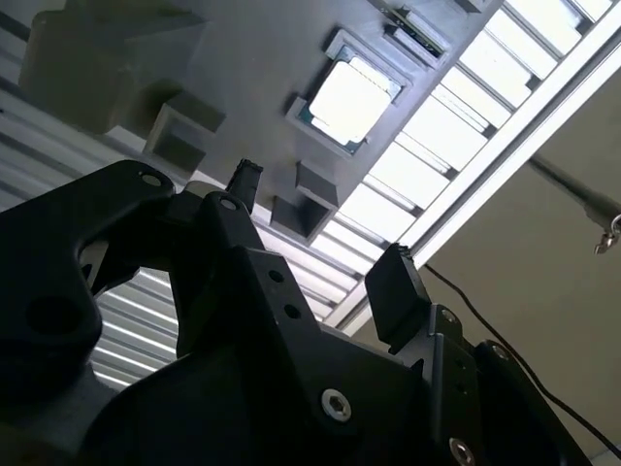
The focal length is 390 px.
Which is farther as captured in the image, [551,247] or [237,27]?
[551,247]

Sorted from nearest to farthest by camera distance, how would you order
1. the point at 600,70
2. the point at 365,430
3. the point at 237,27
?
the point at 365,430 → the point at 237,27 → the point at 600,70

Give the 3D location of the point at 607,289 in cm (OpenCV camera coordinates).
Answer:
(111.9, 21.6, 142.5)

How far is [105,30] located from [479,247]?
136.8 cm

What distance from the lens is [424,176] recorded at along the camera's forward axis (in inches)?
11.63

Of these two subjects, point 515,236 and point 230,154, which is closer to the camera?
point 230,154

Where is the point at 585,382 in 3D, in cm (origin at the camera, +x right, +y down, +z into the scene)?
(126.1, 68.9, 173.6)

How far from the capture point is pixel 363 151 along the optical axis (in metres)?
0.270

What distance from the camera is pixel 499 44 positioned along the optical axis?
0.247m

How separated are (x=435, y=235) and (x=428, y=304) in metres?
0.211

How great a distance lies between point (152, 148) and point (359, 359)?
0.201 metres

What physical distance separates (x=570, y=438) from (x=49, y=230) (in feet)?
0.394

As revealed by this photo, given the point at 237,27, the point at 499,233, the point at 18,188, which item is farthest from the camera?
the point at 499,233

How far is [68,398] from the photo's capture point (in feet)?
0.183

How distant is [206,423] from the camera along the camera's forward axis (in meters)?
0.060

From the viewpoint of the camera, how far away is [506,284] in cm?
140.9

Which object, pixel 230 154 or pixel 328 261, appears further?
pixel 328 261

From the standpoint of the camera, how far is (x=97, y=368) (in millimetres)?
406

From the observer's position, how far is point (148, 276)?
343 millimetres

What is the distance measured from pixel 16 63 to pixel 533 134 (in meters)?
0.358

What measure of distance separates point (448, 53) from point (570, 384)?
6.741 feet

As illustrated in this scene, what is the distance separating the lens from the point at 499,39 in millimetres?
246

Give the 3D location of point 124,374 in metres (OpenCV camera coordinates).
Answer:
(-0.201, 0.154, 0.413)
